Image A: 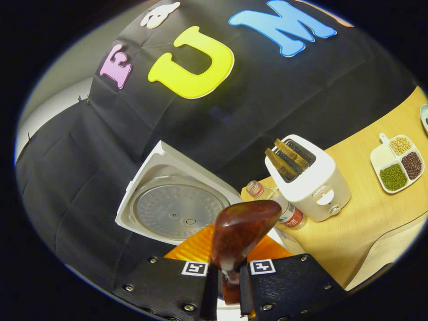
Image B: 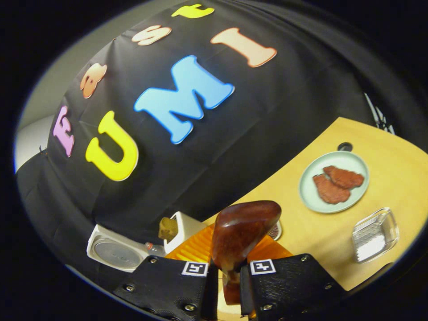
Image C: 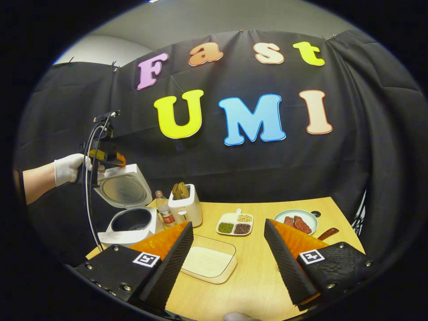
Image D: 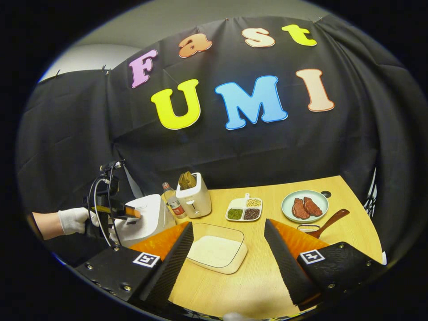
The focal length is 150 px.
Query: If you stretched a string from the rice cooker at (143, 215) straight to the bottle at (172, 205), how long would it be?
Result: 16.8 centimetres
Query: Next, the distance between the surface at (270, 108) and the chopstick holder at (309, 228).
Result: 65.0 centimetres
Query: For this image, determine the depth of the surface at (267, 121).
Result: 68.9 centimetres
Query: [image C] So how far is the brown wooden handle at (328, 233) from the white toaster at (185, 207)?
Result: 52.9 centimetres
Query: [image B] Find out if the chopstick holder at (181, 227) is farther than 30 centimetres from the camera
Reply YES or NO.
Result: YES
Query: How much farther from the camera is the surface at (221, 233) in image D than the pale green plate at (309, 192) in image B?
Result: 15.6 centimetres
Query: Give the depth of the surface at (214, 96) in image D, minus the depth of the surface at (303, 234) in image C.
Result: 62.5 centimetres
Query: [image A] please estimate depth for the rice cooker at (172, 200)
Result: 23.4 centimetres
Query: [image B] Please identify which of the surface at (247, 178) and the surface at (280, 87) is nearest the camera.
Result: The surface at (280, 87)
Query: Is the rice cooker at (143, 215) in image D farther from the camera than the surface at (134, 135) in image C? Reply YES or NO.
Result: NO
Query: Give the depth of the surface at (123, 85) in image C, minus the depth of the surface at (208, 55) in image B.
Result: 35.9 centimetres
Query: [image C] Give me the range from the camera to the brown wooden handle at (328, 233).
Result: 23.1 centimetres
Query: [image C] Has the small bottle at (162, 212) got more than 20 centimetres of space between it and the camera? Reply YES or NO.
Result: YES
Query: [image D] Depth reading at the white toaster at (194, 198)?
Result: 59.0 centimetres
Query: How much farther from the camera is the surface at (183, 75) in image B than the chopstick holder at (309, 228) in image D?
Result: 10.1 centimetres
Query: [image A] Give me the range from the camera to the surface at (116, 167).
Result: 71.7 centimetres
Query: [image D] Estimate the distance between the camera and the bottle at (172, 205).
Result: 62.3 centimetres
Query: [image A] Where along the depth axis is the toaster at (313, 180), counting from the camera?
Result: 20.5 centimetres
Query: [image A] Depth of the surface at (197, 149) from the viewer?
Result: 62.2 centimetres
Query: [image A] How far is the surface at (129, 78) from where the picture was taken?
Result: 49.1 centimetres
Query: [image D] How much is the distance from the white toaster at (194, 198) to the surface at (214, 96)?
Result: 59.4 centimetres
